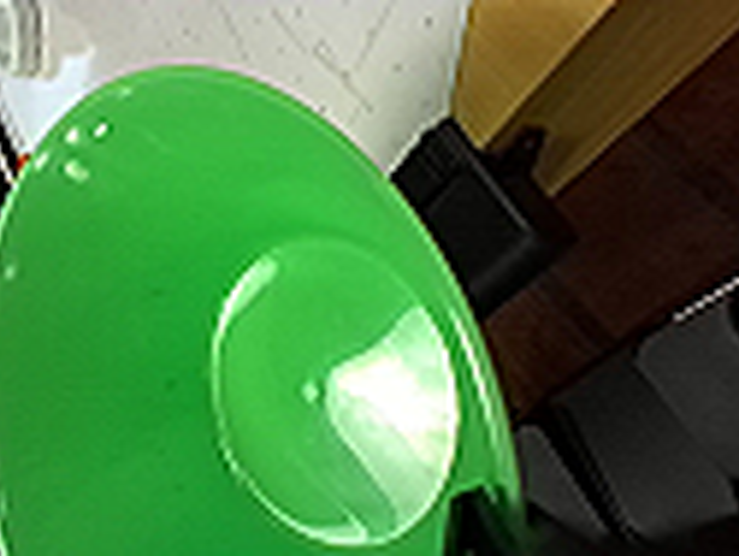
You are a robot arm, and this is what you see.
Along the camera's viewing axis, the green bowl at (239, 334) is 8.0 in out.
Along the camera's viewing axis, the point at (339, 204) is 6.1 in out.
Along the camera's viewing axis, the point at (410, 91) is 10.2 in out.
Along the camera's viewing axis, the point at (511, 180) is 9.0 in out.
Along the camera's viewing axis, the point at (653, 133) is 33.9 in out.
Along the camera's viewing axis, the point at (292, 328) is 7.5 in out.
